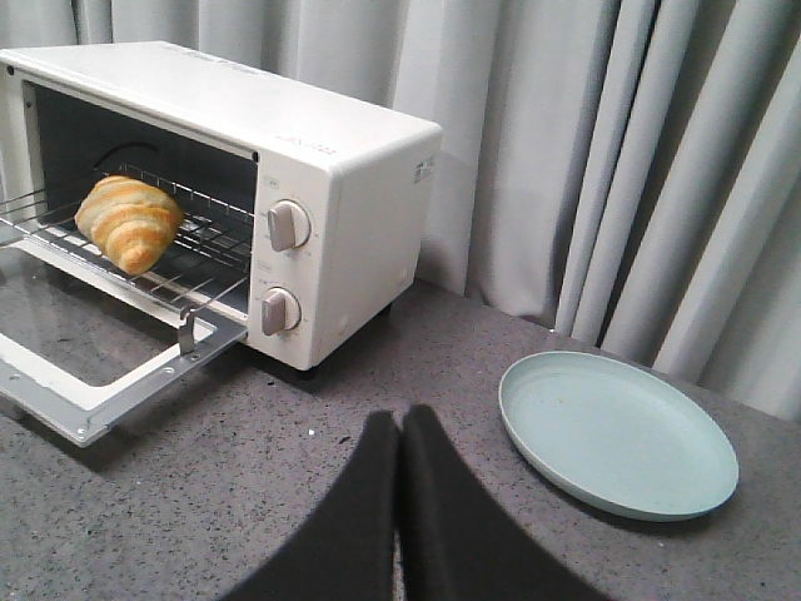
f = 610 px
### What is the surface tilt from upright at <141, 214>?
64 deg

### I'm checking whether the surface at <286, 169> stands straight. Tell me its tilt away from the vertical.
5 deg

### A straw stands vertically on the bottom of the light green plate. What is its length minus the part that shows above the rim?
2 centimetres

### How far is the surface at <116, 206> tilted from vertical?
61 deg

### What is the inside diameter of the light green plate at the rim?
19 centimetres

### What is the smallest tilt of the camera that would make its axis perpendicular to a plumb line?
29 deg

